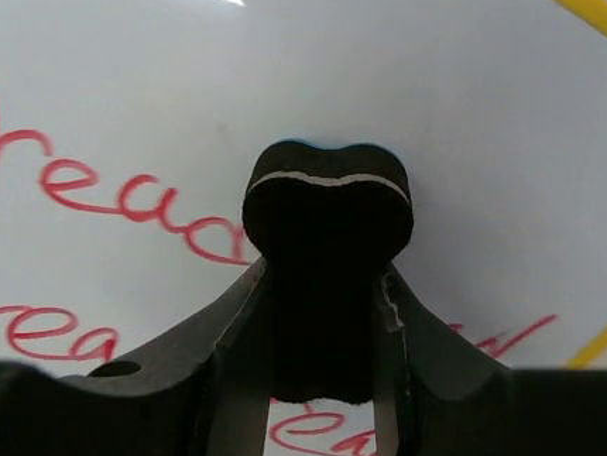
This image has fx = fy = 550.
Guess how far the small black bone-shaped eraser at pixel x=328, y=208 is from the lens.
124 millimeters
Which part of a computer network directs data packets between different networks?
A router
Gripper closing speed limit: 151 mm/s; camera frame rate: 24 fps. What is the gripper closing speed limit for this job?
151 mm/s
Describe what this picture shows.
A dark, rounded object with a narrow middle sits between the gripper's black fingers, over a white surface with red handwriting and yellow at its edges.
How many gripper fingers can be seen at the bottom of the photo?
Two
